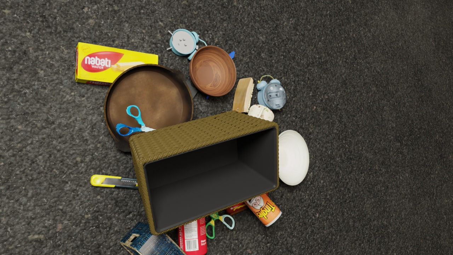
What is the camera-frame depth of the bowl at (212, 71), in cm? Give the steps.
Edge pixels: (212, 45), (212, 96)
True size across the view ≈ 14.8 cm
Size in the image = 96 − 45 = 51 px
Focal length ≈ 320 px
Depth = focal length × true size ÷ size in the image = 320 × 14.8 ÷ 51 = 92.9 cm
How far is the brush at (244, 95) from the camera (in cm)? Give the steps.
Edge pixels: (246, 77), (239, 112)
True size across the view ≈ 11.0 cm
Size in the image = √((246 − 239)² + (112 − 77)²) = 36 px
Depth = focal length × true size ÷ size in the image = 320 × 11.0 ÷ 36 = 97.8 cm
